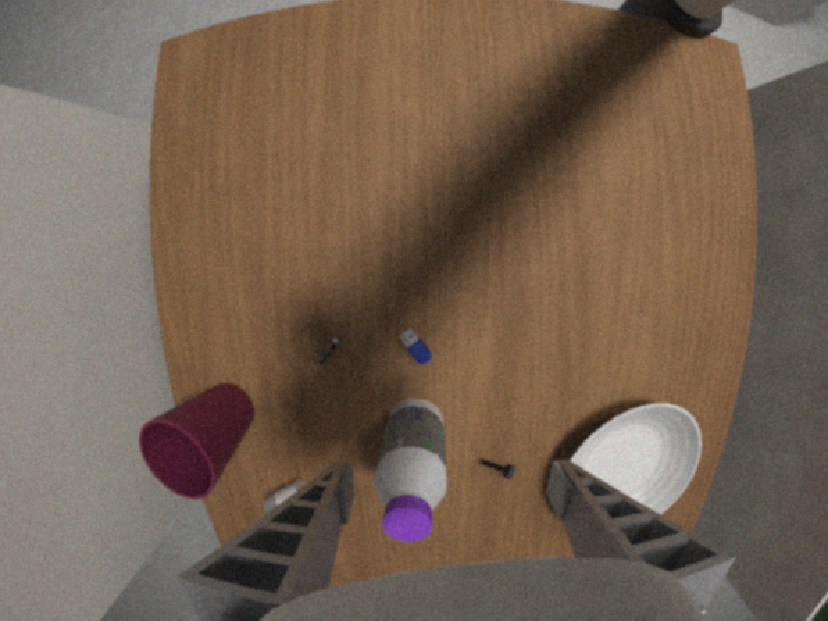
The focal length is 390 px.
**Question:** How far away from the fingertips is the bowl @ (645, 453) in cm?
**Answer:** 33.9 centimeters

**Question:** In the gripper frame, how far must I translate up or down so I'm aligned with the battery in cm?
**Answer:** down 17.9 centimeters

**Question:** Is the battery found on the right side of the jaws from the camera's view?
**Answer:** no

